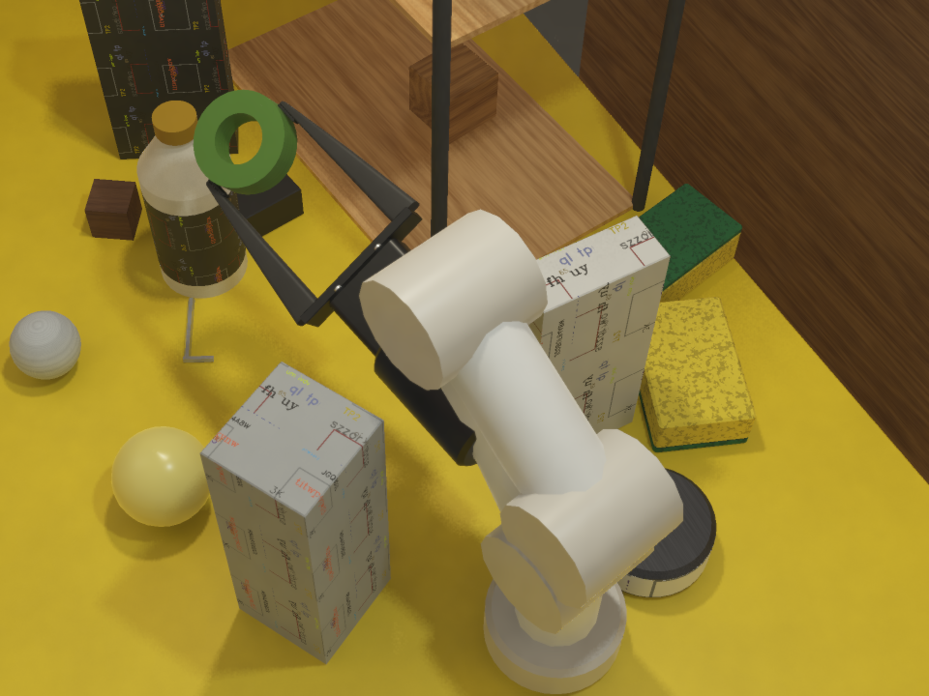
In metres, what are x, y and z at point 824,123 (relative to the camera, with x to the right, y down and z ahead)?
(0.356, -0.223, 1.398)

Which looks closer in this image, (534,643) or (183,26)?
(534,643)

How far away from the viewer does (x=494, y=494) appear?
0.796 m

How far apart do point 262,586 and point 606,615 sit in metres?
0.216

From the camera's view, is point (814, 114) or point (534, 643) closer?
point (534, 643)

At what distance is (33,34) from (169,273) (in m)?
0.318

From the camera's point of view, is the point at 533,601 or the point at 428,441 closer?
the point at 533,601

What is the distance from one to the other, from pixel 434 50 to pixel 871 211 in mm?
695

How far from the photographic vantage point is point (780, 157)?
1.490 meters

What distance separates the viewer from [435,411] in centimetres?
77.9

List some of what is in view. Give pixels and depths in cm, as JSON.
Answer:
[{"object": "bottle", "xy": [187, 210], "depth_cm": 98.4}, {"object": "ball", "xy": [160, 477], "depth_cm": 90.8}]

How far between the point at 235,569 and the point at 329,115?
0.449 m

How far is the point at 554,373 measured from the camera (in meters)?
0.758

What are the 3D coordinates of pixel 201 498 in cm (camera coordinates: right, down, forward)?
(-17.3, 9.9, 93.0)

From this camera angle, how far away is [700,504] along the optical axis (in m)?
0.937

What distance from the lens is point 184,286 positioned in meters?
1.059

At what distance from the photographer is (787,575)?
94.7cm

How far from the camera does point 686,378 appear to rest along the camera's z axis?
0.994 m
